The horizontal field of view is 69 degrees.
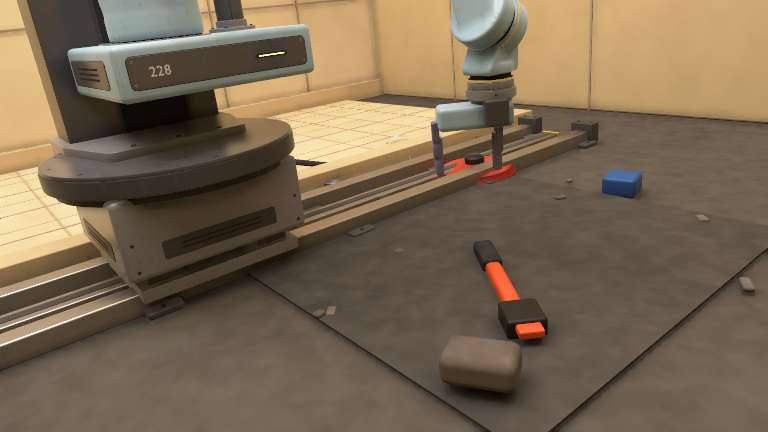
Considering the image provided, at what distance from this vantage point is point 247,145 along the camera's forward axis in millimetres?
922

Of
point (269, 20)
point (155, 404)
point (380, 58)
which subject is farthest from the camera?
point (380, 58)

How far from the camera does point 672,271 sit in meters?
0.88

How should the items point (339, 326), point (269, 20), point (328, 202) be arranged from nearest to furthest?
point (339, 326)
point (328, 202)
point (269, 20)

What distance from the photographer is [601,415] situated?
60.9 cm

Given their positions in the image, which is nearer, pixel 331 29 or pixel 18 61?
pixel 18 61

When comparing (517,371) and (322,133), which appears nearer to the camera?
(517,371)

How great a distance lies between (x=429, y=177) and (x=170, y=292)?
0.72 m

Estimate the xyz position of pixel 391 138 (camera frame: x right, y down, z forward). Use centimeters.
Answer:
(2.6, -26.9, 193.5)

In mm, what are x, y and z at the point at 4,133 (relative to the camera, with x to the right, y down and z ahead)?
(-1382, -300, 2031)

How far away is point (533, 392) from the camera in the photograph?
64.3cm

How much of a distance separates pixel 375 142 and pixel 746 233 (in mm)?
1174

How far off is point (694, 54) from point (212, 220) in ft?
5.28

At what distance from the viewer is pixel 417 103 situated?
266.7 centimetres

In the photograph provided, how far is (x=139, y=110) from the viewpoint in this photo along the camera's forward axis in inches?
42.26

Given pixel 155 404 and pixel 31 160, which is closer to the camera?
pixel 155 404

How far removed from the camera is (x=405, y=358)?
730 mm

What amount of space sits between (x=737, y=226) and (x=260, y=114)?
2.07m

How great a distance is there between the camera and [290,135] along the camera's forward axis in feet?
3.30

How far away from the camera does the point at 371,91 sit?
9.783ft

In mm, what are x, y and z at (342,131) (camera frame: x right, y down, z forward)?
(-159, -323, 2133)

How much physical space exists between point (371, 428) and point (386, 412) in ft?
0.10

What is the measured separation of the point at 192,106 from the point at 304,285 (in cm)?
46.1
